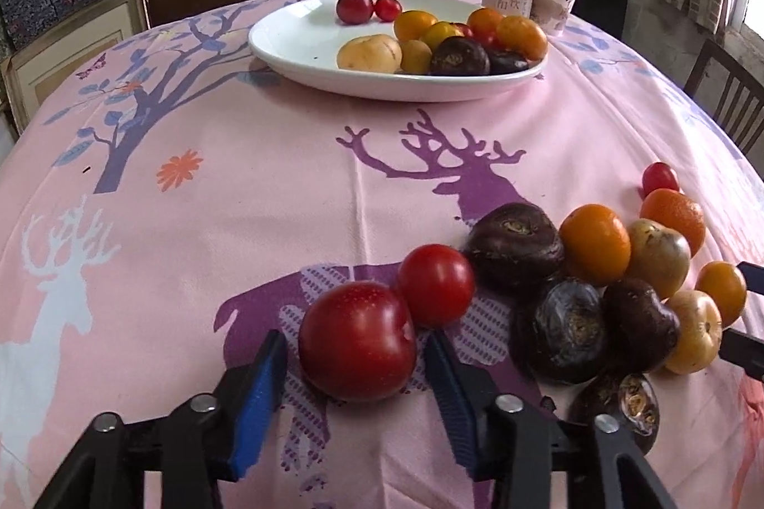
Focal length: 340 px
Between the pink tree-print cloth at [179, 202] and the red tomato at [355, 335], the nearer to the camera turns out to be the red tomato.
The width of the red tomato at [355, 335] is 0.04 m.
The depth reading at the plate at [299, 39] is 0.27 m.
